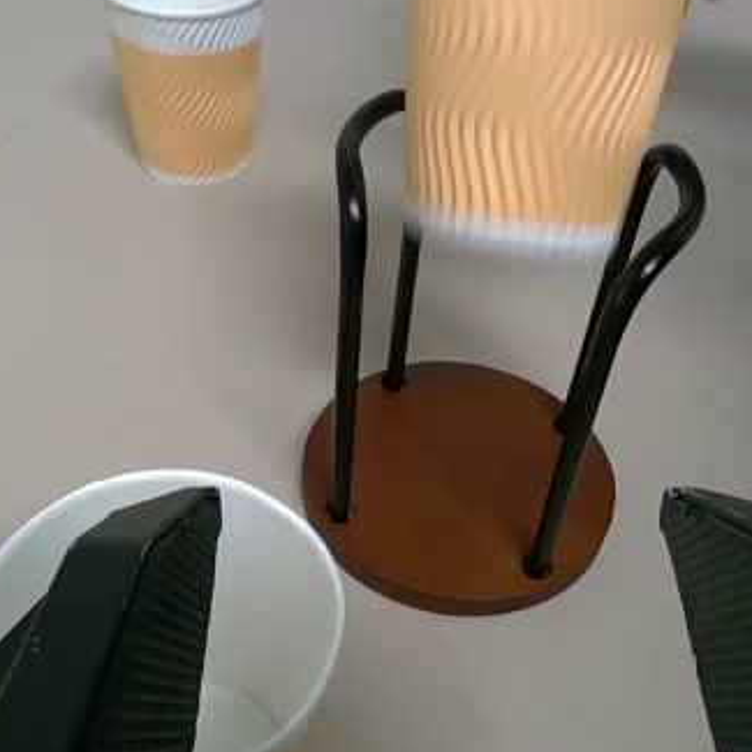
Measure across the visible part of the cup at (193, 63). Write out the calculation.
Physical size ≈ 5.9 cm
Endpoints: (119, 63), (257, 63)
Size in the image = 257 - 119 = 138 px
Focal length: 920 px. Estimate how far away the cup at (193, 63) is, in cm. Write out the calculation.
Depth = focal length × physical size / size in the image = 920 × 5.9 / 138 = 39.3 cm
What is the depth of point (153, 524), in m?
0.087
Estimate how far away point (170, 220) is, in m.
0.404
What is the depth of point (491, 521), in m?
0.294
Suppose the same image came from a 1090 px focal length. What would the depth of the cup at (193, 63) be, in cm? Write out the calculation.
Depth = focal length × physical size / size in the image = 1090 × 5.9 / 138 = 46.6 cm
